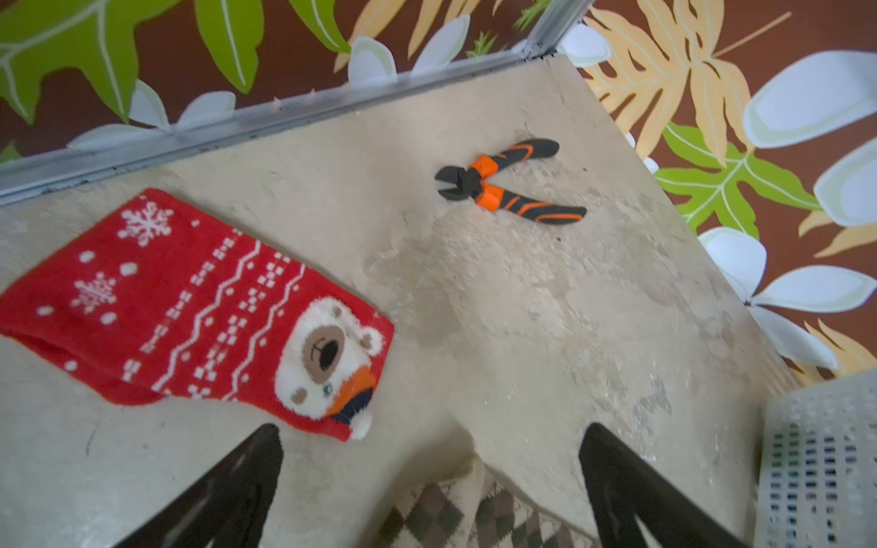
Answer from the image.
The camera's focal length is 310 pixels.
[request] From this vantage point, how far off is the red snowflake sock at pixel (166, 307)?
[A] 22 cm
[B] 14 cm
[reply] [B]
[request] Does the red snowflake sock at pixel (166, 307) lie on the left-hand or right-hand side of the gripper?
[A] left
[B] right
[reply] [A]
